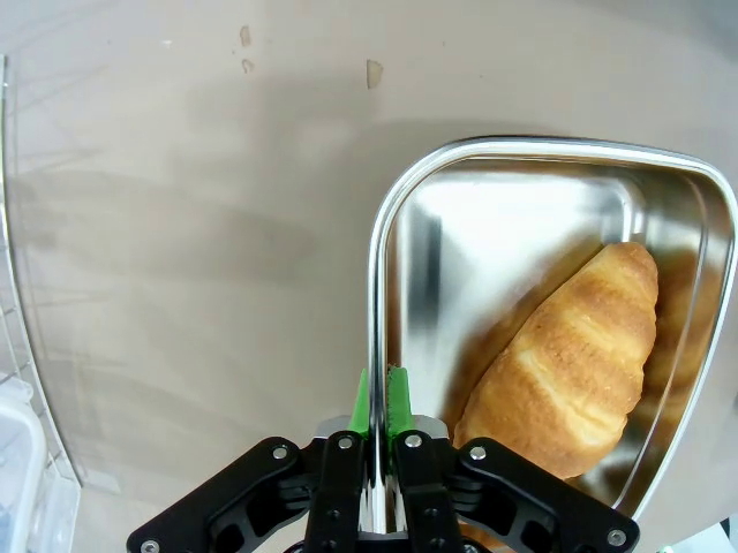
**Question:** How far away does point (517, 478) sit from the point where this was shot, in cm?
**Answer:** 8.7 centimetres.

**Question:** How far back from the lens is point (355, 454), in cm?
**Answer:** 10.0 centimetres.

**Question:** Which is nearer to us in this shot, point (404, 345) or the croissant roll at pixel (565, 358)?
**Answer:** The croissant roll at pixel (565, 358).

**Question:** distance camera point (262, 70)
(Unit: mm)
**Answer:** 160 millimetres.

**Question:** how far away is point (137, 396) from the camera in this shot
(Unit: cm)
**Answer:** 20.8 centimetres.

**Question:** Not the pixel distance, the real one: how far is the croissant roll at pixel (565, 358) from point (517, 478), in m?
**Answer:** 0.075 metres.

